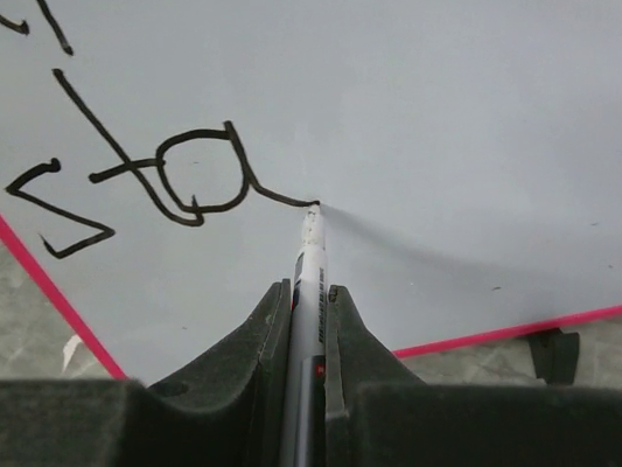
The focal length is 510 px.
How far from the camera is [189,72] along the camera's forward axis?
16.0 cm

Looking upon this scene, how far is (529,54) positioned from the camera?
159 mm

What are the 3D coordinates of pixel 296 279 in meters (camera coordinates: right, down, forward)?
(-0.004, 0.013, 0.149)

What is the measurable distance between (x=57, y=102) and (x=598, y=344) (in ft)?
0.88

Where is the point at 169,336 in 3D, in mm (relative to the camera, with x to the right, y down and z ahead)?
(-64, 47, 234)

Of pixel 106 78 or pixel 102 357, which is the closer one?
pixel 106 78

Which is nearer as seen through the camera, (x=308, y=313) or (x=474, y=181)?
(x=308, y=313)

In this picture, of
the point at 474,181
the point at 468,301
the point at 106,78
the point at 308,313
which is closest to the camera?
the point at 308,313

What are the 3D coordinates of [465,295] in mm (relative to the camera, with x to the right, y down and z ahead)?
(70, 28, 227)

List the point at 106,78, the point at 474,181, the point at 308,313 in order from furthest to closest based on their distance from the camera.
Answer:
the point at 474,181, the point at 106,78, the point at 308,313

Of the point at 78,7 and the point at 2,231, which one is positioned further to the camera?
the point at 2,231

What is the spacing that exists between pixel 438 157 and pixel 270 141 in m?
0.06

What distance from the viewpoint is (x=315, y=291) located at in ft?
0.47

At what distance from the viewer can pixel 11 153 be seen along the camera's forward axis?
173 mm

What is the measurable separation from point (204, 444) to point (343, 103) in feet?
0.45

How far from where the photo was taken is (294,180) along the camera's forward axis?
0.19 metres

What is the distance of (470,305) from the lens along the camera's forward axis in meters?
0.23

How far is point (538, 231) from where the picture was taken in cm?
20.6

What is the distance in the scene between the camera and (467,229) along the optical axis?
20.3 centimetres

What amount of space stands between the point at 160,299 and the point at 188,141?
0.08 metres

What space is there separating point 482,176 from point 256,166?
3.32 inches

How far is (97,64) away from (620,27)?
16.4 cm

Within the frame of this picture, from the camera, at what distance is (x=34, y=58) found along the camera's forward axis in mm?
154
